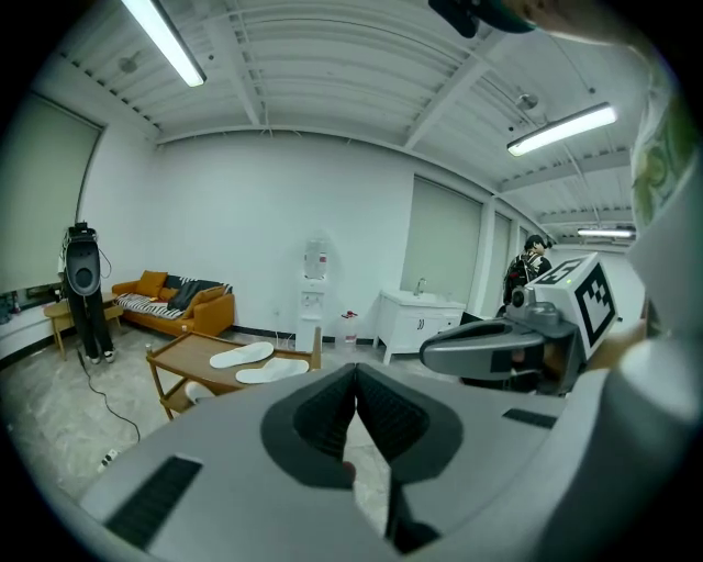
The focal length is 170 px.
Does the surface at 224,360 or the surface at 299,216 sit farther from the camera?
A) the surface at 224,360
B) the surface at 299,216
B
Let me know the depth of the surface at 250,345.
A) 0.16m
B) 0.08m
C) 0.66m
D) 0.32m
C
depth from camera for the surface at 209,191
A) 1.07m
B) 1.58m
C) 0.73m
D) 2.33m
B
